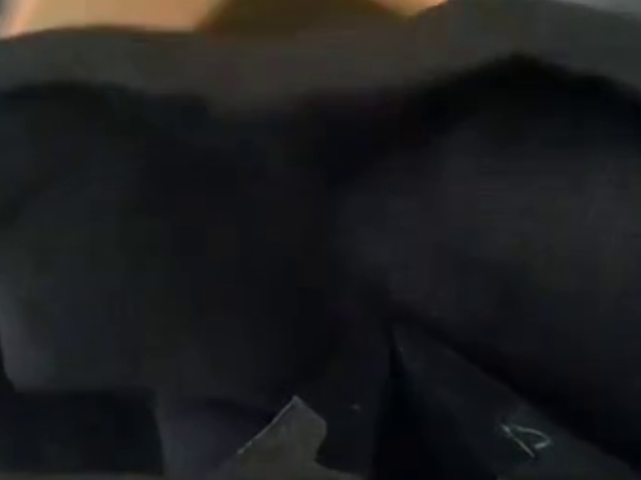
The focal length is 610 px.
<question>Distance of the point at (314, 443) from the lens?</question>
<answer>Roughly 6.3 cm.</answer>
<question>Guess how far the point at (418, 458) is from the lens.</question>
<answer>Roughly 8.3 cm.</answer>
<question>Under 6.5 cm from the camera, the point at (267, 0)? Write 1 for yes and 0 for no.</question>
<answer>0</answer>
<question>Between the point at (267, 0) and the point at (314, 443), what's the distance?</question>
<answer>12.3 cm</answer>
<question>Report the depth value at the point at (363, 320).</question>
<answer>Estimated at 10.9 cm.</answer>
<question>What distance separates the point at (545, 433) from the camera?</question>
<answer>About 6.5 cm.</answer>
